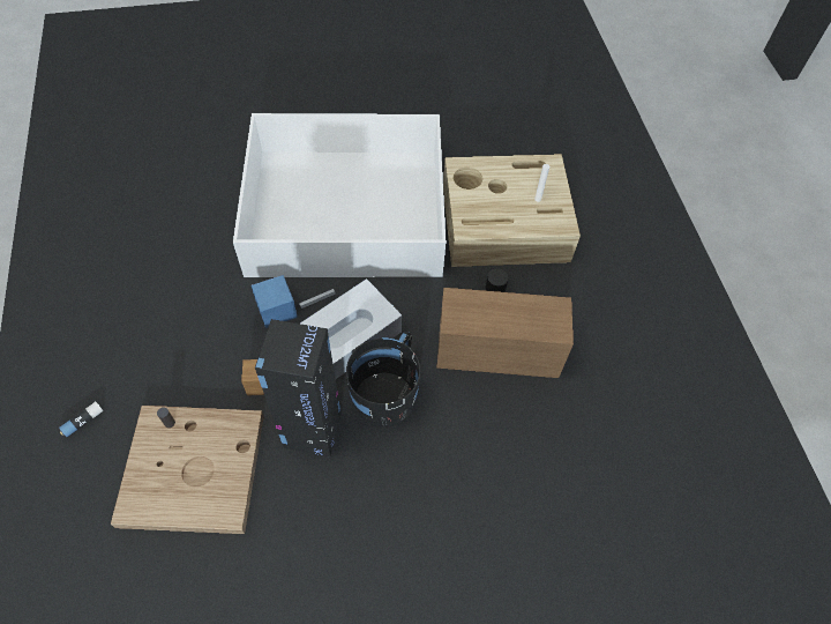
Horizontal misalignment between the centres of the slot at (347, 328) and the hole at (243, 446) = 18.6 cm
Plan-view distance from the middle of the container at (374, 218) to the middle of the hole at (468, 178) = 17.3 cm
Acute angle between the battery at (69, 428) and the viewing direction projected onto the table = 44 deg
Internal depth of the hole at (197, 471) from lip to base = 0.6 cm
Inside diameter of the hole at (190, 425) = 1.4 cm
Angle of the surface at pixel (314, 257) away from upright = 0 deg
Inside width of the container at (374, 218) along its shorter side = 22.5 cm
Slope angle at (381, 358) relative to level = 85 deg
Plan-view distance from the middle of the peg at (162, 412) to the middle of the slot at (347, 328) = 23.6 cm
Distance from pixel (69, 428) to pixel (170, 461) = 13.2 cm
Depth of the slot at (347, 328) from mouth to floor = 2.2 cm
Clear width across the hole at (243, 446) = 1.6 cm
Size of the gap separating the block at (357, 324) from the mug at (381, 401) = 1.9 cm
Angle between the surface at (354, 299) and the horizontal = 0 deg
